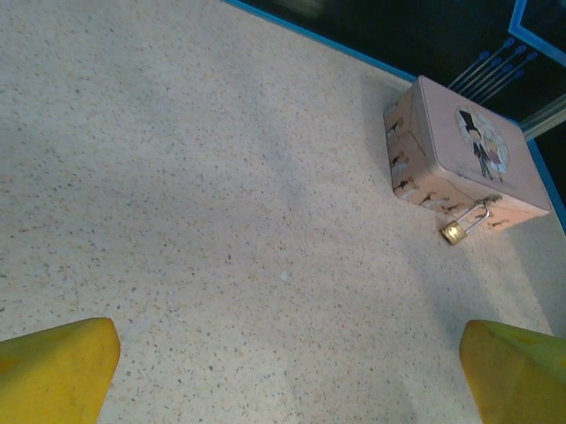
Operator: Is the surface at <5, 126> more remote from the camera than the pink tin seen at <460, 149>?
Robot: no
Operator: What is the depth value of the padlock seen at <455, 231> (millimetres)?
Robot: 508 mm
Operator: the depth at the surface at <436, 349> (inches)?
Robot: 16.6 in
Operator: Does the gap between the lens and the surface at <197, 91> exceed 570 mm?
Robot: no
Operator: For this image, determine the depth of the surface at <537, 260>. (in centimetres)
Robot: 60.8 cm
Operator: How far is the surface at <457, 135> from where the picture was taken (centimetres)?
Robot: 49.4 cm
